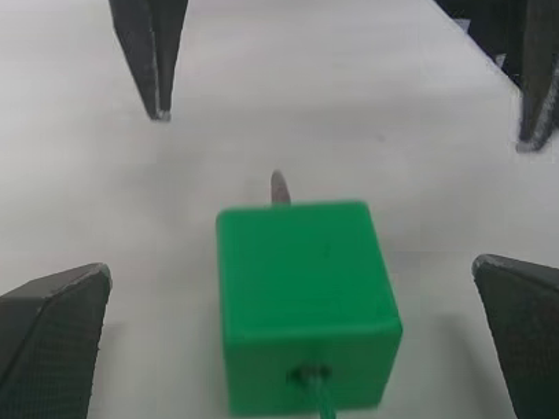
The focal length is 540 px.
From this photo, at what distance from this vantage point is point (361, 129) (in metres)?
0.165

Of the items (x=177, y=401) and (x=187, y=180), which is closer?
(x=177, y=401)

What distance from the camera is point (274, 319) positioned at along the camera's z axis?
86 millimetres

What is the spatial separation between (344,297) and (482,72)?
13.3 cm

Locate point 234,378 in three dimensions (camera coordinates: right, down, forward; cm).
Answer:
(-0.8, 2.9, 9.0)

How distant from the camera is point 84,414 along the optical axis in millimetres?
82

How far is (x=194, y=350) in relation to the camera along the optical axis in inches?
4.33

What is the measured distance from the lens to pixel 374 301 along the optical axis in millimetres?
89

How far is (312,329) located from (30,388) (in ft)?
0.137

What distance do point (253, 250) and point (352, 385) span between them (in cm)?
3.0

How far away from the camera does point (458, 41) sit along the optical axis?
209 mm

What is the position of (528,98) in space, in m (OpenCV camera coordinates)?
(0.042, -0.019, 0.095)

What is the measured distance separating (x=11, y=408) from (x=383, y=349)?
56 mm

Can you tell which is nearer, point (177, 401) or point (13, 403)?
point (13, 403)

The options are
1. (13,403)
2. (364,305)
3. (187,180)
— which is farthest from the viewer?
(187,180)

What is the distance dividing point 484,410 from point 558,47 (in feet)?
0.211

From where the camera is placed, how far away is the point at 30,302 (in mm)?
70

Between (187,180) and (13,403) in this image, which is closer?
(13,403)

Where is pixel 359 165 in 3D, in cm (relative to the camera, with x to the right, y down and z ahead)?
(2.2, -1.2, 15.2)

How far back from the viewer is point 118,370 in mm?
106

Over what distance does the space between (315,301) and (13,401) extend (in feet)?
0.156

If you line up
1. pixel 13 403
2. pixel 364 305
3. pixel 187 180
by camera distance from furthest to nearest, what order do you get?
pixel 187 180
pixel 364 305
pixel 13 403

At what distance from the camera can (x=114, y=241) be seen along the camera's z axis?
0.428 feet
